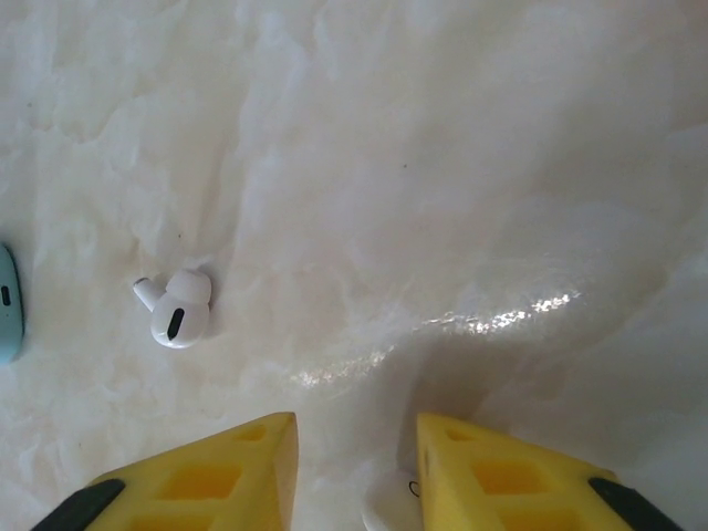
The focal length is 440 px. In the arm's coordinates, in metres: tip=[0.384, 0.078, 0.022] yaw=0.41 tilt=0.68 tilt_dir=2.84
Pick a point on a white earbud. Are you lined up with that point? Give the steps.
White earbud: pixel (389, 510)
Going straight down, the gripper lands at: (382, 417)
Offset right in the picture ≈ 0.002 m
Offset up in the picture ≈ -0.023 m
Picture right, in the arm's axes = (cos(yaw), sin(yaw)) = (cos(0.41), sin(0.41)) = (0.917, 0.399)
Picture up, in the arm's axes = (-sin(yaw), cos(yaw)) = (-0.399, 0.917)
Move = offset right × picture right + offset up × picture up = 0.002 × (0.917, 0.399) + (-0.023) × (-0.399, 0.917) = (0.011, -0.020) m
Target = tip + move = (0.384, 0.078) + (0.011, -0.020) = (0.395, 0.058) m
Length of the move = √(0.011² + (-0.020)²) = 0.023 m
Lined up (within 0.02 m)? 0.023 ≥ 0.02, so no
